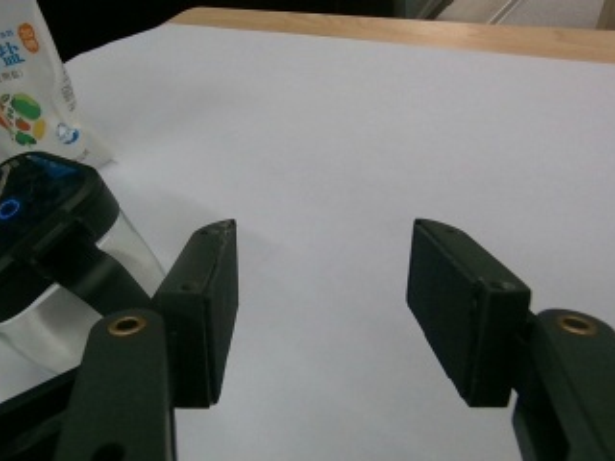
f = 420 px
Depth check: which is nearer the camera, the point at (335,433) or the point at (156,392)?

point at (156,392)

Determine the distance from the point at (200,296) to the point at (535,202). I need it in cm. Just the number.

21.0

Which is closer to the camera if you compare the point at (527,95) and the point at (535,202)?

point at (535,202)

Quick one: depth of the point at (381,417) in cm? Just the number.

16.6

Give me the range from the camera to the point at (200,296). I need it in cm. Just the number.

7.0

Distance of the point at (373,85) from the lens in cm? Just the number.

34.4

